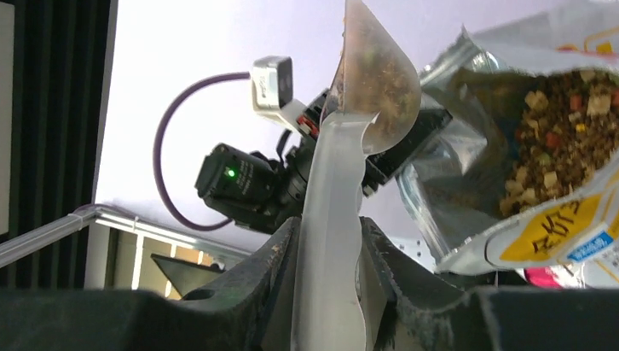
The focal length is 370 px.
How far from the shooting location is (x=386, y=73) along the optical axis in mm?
176

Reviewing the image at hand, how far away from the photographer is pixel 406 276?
8.4 cm

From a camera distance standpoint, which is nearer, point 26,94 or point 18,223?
point 26,94

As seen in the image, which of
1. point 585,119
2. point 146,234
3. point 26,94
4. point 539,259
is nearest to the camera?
point 539,259

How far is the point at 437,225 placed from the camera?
0.278 metres

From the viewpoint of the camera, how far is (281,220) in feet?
1.258

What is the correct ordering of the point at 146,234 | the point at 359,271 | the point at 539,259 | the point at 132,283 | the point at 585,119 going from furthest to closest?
the point at 132,283 > the point at 146,234 > the point at 585,119 > the point at 539,259 > the point at 359,271

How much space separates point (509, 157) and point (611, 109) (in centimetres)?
9.6

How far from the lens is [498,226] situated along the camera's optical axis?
23.4 centimetres

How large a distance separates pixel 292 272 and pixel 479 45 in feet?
0.703

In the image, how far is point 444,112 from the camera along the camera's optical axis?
31.8 cm

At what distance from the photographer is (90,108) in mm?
2111

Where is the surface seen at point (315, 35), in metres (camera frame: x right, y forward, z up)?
(0.015, 0.782, 0.296)

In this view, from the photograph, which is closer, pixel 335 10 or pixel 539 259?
pixel 539 259

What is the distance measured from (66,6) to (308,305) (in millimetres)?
2254

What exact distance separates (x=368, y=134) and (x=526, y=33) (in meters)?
0.168

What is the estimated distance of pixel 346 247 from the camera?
12.8cm

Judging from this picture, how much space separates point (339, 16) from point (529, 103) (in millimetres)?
505

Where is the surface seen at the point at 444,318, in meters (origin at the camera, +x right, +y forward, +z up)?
(0.015, 0.041, -0.016)

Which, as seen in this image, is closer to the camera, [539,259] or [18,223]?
[539,259]

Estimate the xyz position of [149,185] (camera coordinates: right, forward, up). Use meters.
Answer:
(-0.390, 0.925, -0.025)

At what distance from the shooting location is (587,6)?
24.5 cm

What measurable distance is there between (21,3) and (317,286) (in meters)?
2.078
